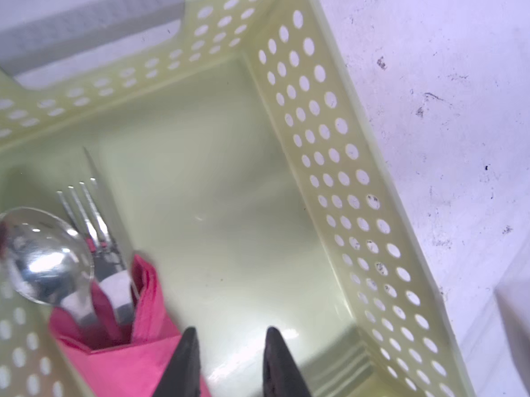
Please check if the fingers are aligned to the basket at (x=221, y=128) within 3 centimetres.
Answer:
yes
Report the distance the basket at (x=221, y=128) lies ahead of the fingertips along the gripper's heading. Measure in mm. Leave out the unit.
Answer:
153
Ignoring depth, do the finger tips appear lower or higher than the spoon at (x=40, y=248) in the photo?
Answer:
lower
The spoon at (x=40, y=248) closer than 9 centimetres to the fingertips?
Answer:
no
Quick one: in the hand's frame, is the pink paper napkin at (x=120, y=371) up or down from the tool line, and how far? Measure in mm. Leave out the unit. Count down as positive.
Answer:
76
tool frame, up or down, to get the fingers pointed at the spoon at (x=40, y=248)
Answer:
down
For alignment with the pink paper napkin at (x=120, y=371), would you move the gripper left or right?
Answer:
left
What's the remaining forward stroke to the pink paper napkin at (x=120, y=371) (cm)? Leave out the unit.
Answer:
4.2
